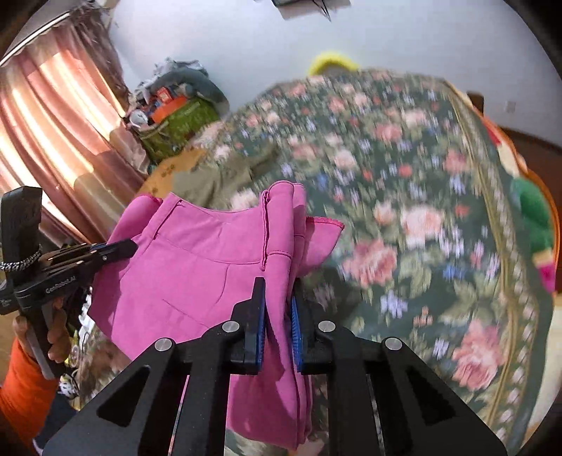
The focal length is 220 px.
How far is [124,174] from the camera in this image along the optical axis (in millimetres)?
1431

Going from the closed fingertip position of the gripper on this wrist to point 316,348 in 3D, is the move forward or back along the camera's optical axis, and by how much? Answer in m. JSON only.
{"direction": "back", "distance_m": 0.061}

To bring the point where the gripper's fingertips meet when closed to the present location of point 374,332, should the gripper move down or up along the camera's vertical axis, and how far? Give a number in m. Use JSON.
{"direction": "down", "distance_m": 0.057}

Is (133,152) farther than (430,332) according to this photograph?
Yes

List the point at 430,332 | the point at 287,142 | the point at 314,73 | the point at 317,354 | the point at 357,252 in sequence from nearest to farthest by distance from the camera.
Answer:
the point at 317,354 < the point at 430,332 < the point at 357,252 < the point at 287,142 < the point at 314,73

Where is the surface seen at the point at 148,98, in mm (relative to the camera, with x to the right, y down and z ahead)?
(-1055, -1126, 1324)

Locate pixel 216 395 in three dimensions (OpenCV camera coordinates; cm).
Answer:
(-1.6, 4.3, 4.5)

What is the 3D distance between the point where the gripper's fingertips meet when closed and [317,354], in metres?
0.07

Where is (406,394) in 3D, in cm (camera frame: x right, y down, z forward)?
(3.7, 4.6, 4.0)

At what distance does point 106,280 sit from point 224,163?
421mm

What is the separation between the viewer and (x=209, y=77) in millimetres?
1343

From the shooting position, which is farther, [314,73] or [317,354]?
[314,73]

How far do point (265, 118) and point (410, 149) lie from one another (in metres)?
0.45

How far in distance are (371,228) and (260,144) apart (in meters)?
0.43

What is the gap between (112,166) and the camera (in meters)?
1.34

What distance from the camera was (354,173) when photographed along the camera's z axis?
1.020ft

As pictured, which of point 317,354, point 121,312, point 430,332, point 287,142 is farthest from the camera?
point 287,142

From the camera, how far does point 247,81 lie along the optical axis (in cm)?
131.5

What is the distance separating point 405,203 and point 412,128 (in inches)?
7.78

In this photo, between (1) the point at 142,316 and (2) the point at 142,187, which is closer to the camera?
(1) the point at 142,316

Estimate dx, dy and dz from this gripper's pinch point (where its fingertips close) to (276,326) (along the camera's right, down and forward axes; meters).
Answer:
(0.000, 0.009, -0.030)

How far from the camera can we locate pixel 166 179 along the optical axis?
0.78 meters

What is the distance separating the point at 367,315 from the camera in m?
0.19

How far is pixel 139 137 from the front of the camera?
1.52 metres

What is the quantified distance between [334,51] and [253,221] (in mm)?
1371

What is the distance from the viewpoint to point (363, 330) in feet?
0.59

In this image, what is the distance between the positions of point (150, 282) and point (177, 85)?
5.522 feet
